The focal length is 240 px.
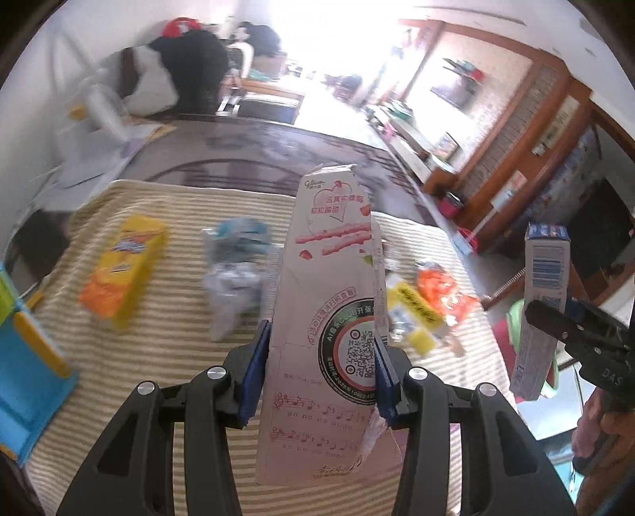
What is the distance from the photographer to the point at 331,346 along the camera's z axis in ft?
0.310

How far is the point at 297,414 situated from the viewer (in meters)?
0.085

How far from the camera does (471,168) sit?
2.100m

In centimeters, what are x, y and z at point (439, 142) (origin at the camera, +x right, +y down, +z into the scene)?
(155.3, -159.9, 253.5)

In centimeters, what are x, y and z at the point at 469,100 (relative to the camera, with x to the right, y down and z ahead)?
(183.3, -201.4, 199.1)

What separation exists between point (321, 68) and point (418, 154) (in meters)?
3.412

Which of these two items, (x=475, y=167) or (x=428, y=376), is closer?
(x=428, y=376)

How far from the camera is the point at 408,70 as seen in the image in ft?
9.190

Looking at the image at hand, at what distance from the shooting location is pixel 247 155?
0.440m

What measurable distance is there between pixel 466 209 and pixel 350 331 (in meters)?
2.673

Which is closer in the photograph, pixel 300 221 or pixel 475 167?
pixel 300 221

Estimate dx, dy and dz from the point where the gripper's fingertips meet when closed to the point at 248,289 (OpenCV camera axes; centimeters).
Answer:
(-6.5, -1.4, 9.6)

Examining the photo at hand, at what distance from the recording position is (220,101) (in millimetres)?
732

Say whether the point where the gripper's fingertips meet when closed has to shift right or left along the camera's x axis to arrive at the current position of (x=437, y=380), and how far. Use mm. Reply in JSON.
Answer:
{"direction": "right", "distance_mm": 41}

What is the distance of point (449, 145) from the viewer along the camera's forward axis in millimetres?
2386

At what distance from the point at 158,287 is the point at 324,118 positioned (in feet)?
11.264

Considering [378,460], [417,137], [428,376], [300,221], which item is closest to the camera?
[428,376]

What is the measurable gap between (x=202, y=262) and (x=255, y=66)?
10.127 feet

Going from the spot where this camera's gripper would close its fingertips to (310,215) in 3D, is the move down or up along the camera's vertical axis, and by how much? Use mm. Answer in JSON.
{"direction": "up", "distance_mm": 61}

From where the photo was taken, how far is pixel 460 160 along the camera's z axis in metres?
2.282

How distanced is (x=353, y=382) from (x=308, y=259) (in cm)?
5.6

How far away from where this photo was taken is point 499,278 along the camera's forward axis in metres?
2.037

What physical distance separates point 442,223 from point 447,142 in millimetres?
1165

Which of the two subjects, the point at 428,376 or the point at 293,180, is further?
the point at 293,180

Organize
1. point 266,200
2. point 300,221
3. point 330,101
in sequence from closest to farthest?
1. point 300,221
2. point 266,200
3. point 330,101

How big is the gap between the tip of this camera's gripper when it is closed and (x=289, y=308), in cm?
3.5

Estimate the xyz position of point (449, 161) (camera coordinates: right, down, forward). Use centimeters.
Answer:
(158.8, -128.3, 243.4)
